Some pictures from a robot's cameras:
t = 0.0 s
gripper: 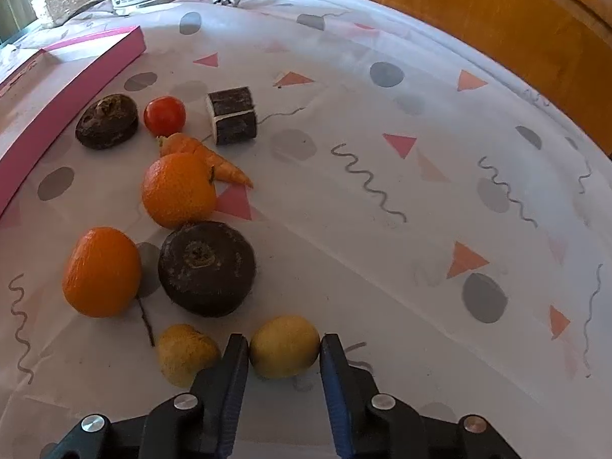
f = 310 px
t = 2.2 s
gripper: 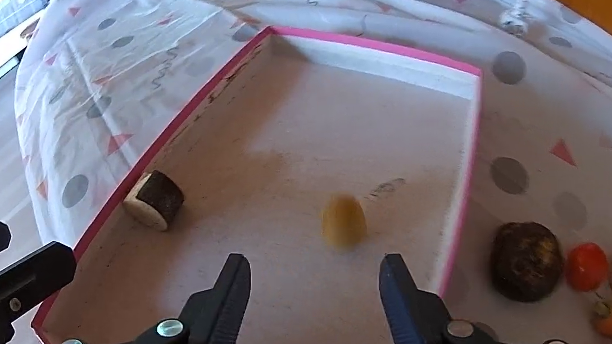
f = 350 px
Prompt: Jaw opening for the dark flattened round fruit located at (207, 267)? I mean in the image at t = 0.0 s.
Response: 43 mm wide.

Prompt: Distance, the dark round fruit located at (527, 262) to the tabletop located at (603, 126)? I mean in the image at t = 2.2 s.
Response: Just about 186 mm.

